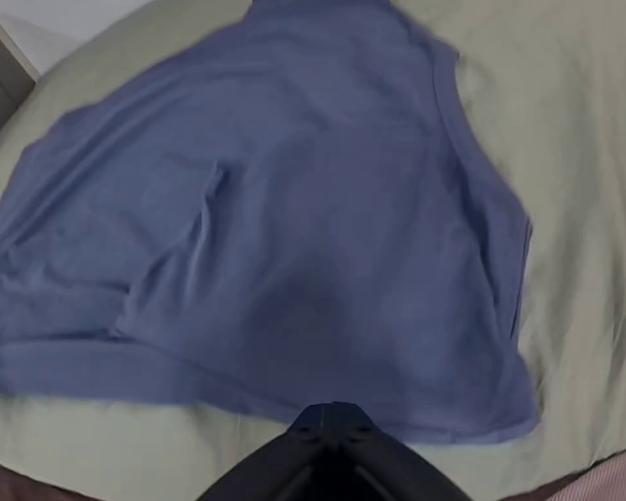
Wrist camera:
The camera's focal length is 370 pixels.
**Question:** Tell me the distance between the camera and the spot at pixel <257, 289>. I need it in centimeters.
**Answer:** 21.6 centimetres.

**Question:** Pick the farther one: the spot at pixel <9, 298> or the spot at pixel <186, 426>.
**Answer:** The spot at pixel <9, 298>.

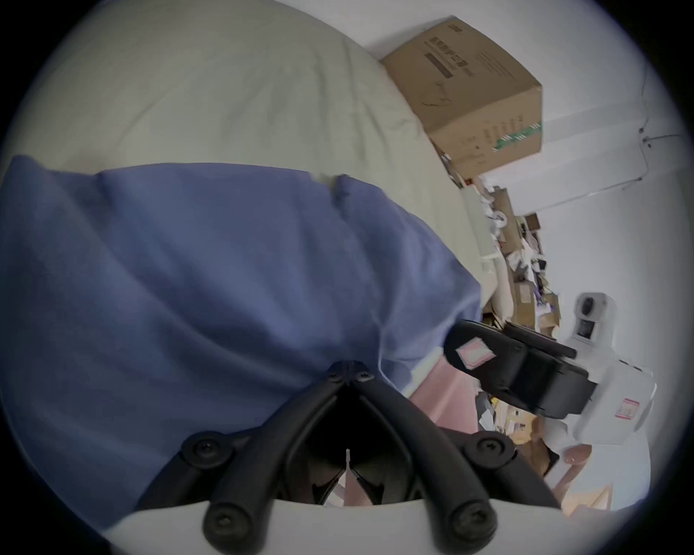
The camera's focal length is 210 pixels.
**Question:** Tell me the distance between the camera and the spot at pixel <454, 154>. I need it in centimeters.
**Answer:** 69.6 centimetres.

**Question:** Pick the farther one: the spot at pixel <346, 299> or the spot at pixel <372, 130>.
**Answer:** The spot at pixel <372, 130>.

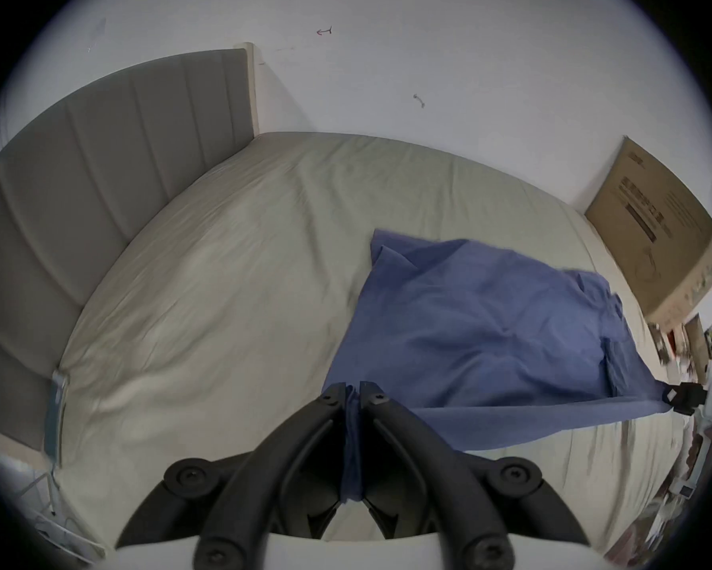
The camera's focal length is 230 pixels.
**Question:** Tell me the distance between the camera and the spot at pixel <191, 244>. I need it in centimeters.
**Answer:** 29.6 centimetres.

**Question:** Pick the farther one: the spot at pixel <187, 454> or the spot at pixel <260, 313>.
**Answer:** The spot at pixel <260, 313>.

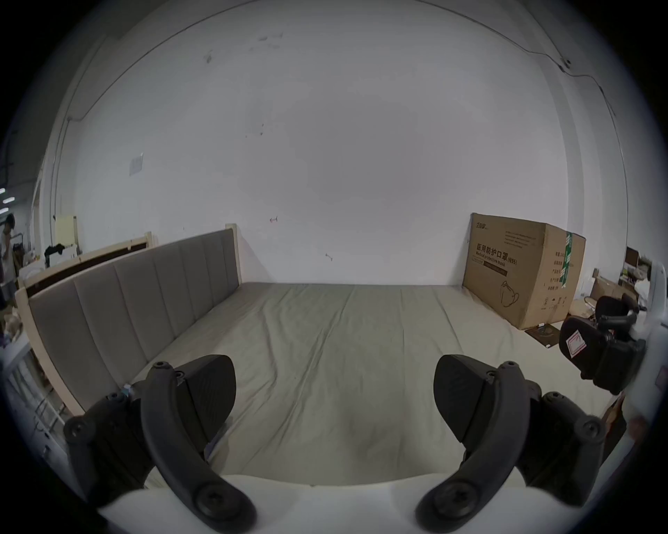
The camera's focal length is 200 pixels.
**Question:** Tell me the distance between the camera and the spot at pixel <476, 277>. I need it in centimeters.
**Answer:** 102.8 centimetres.

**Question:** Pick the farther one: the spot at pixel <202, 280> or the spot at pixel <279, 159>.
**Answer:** The spot at pixel <279, 159>.

